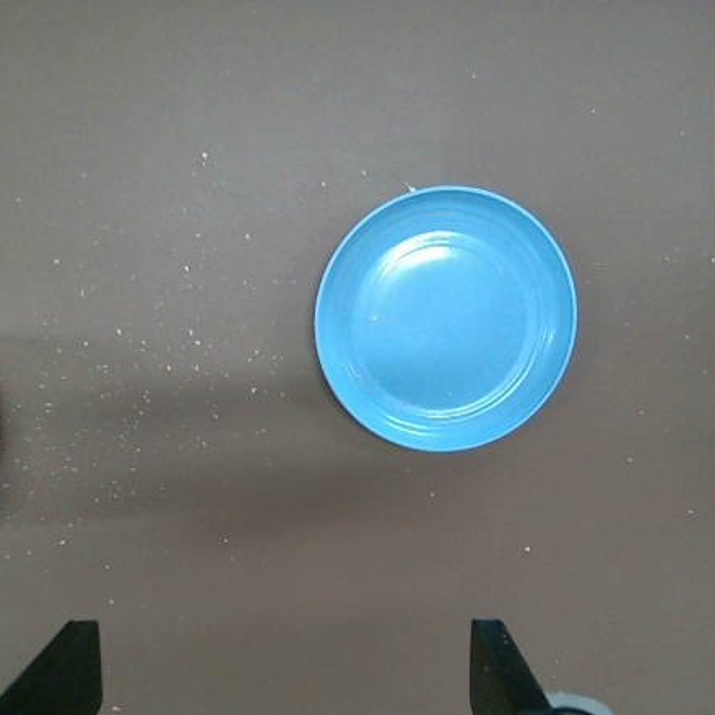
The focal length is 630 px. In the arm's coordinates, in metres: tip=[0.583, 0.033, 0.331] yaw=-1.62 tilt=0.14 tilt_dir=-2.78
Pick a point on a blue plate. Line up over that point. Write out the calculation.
Blue plate: pixel (446, 312)
Going straight down, the gripper lands at: (289, 382)
Gap right in the image ≈ 0.123 m
Gap up in the image ≈ 0.052 m
Image right, in the arm's axes = (cos(yaw), sin(yaw)) = (cos(-1.62), sin(-1.62)) = (-0.049, -0.999)
Image up, in the arm's axes = (-sin(yaw), cos(yaw)) = (0.999, -0.049)
Move = gap right × image right + gap up × image up = 0.123 × (-0.049, -0.999) + 0.052 × (0.999, -0.049) = (0.046, -0.125) m
Goal = tip + move = (0.583, 0.033) + (0.046, -0.125) = (0.629, -0.092) m
Length of the move = √(0.046² + (-0.125)²) = 0.133 m
Lined up to begin with (within 0.02 m)? 0.133 ≥ 0.02, so no
